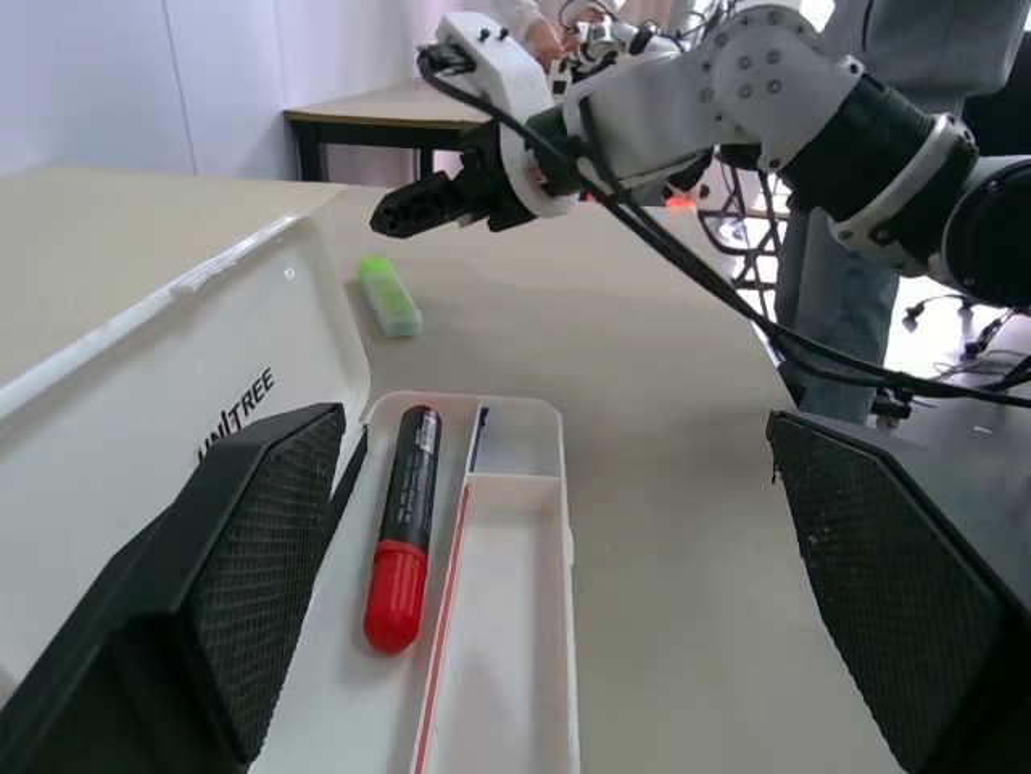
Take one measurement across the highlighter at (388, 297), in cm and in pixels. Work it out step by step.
Physical size ≈ 2.6 cm
Edges: (369, 307), (405, 289)
Size in the image = √((405 − 369)² + (307 − 289)²) = 40 px
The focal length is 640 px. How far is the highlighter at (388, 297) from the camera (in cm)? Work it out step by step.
Distance = focal length × physical size ÷ size in the image = 640 × 2.6 ÷ 40 = 41.6 cm
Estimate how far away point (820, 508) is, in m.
0.087
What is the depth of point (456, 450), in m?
0.281
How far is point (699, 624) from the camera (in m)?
0.206
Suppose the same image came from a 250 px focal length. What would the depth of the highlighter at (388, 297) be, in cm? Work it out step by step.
Distance = focal length × physical size ÷ size in the image = 250 × 2.6 ÷ 40 = 16.2 cm
